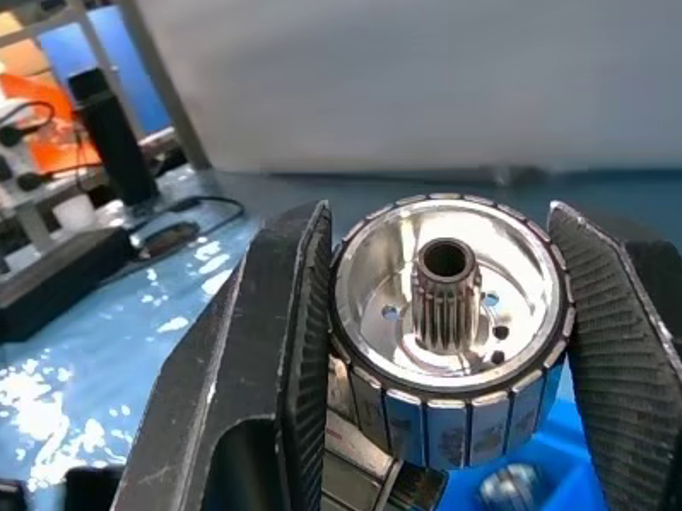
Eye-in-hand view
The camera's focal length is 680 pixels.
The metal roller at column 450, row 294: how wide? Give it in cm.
about 3 cm

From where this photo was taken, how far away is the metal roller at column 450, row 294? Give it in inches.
about 3 in

